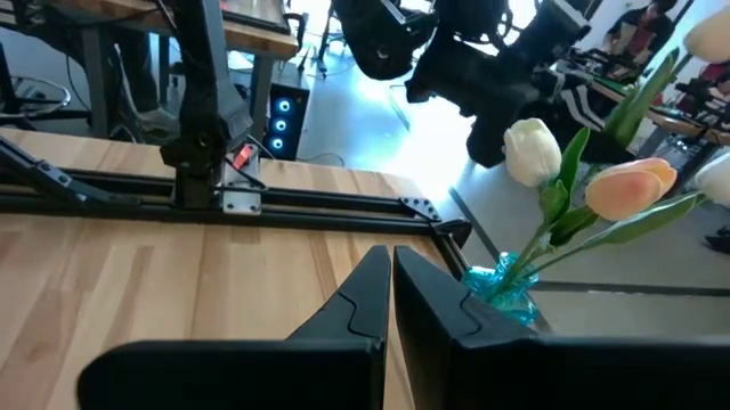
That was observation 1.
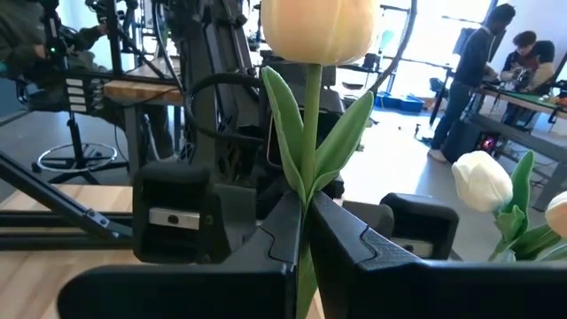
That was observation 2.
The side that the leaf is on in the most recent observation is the right.
